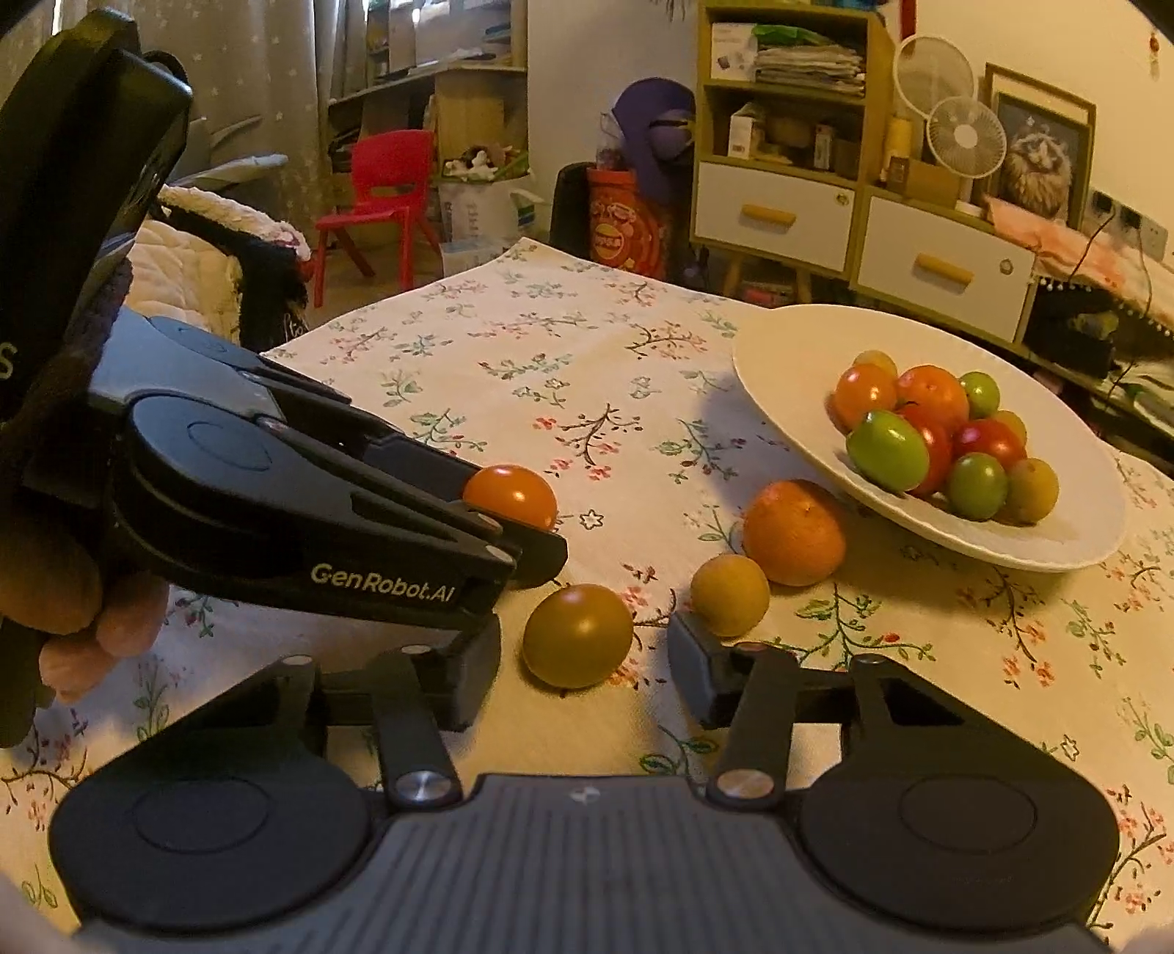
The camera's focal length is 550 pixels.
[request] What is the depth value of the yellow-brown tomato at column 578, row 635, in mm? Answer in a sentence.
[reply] The distance between the lens and the yellow-brown tomato at column 578, row 635 is 143 millimeters.
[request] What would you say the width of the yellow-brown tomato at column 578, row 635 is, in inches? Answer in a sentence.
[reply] The yellow-brown tomato at column 578, row 635 is roughly 1.3 inches across.
